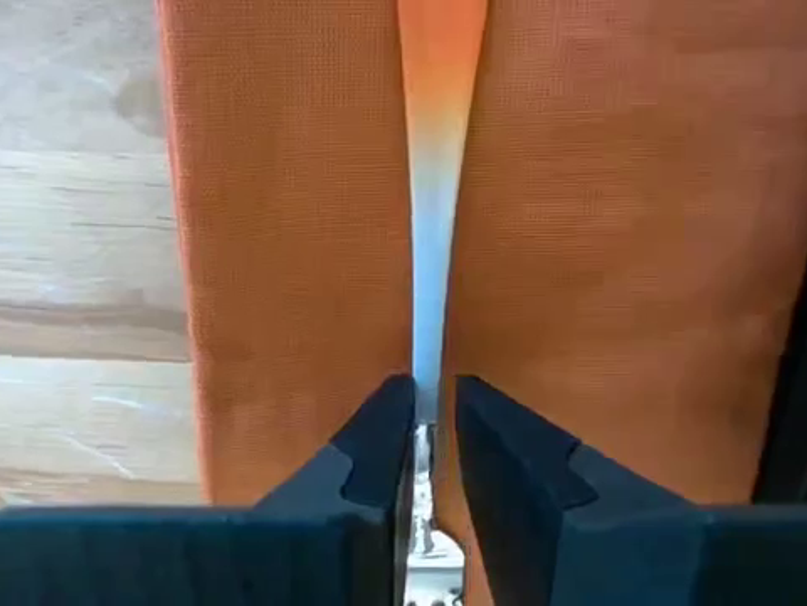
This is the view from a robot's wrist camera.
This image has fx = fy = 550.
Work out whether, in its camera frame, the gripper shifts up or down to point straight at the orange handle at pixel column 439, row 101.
up
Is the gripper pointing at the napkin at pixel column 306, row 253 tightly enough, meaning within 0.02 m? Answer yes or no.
no
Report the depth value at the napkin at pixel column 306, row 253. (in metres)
0.100 m
